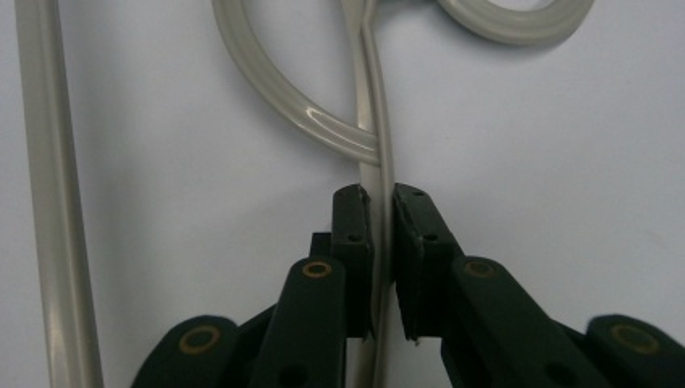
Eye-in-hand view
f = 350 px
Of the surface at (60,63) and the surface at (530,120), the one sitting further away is the surface at (530,120).
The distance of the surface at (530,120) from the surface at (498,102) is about 12 mm.
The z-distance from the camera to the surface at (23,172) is 113 mm.
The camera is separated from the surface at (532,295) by 107 mm.
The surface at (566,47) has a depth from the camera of 122 mm.
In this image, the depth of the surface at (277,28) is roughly 122 mm.
